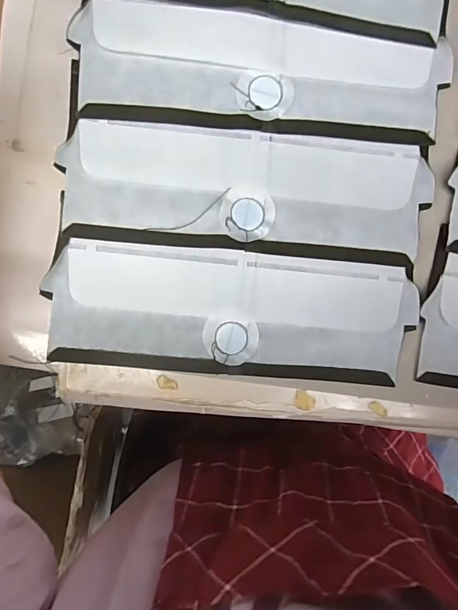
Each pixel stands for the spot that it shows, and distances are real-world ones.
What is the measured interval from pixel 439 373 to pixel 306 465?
0.12 metres

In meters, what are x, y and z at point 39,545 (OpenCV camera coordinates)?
(-0.104, 0.132, 0.218)

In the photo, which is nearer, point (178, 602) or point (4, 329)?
point (178, 602)

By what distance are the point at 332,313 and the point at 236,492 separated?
141 millimetres

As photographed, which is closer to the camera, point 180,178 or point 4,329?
point 180,178

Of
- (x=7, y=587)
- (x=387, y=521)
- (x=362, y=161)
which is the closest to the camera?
(x=7, y=587)

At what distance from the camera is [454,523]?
26.1cm

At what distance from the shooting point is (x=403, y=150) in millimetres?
268

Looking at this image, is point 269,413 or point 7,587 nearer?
point 7,587

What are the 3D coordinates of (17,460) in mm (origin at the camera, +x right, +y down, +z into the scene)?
(-277, 204, 520)

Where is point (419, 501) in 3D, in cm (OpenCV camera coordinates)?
(13.2, 13.6, 27.5)

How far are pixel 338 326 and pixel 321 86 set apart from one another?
158 mm

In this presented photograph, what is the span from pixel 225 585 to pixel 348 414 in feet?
0.43

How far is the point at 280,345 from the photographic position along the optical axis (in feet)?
0.88

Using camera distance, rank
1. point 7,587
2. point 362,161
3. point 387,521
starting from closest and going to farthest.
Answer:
1. point 7,587
2. point 387,521
3. point 362,161

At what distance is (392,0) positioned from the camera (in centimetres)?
26.1

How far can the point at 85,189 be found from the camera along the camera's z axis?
0.828 feet

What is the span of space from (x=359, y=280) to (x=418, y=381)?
3.20 inches

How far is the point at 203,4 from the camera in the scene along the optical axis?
0.25 metres

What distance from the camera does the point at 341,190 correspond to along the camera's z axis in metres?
0.27

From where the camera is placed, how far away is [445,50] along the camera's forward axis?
265mm

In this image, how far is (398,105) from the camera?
0.27 m

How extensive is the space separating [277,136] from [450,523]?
278 mm
